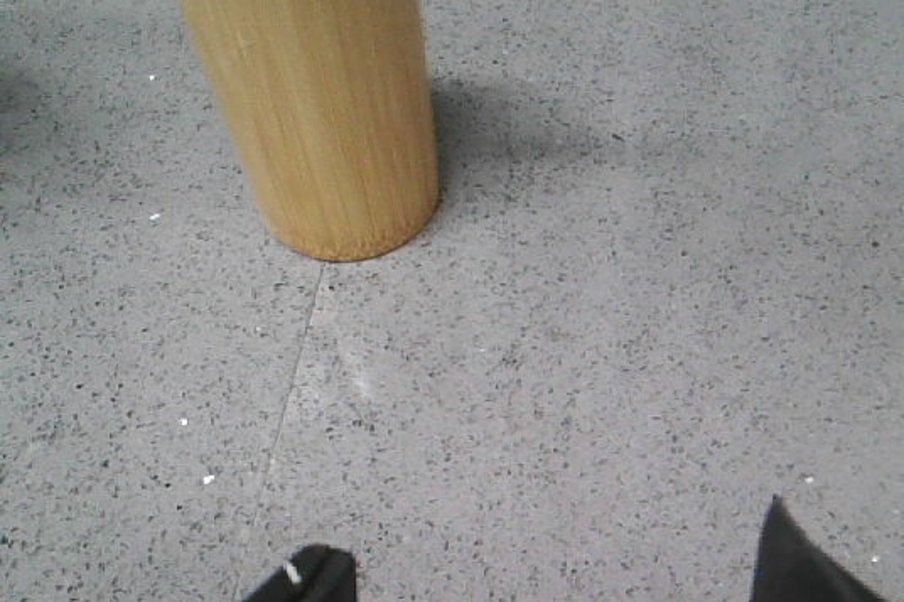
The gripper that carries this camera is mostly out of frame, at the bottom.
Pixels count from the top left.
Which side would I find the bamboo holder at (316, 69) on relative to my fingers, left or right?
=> left
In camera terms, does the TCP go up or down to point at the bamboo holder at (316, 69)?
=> up
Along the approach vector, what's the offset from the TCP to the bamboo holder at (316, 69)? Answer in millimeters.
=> 188
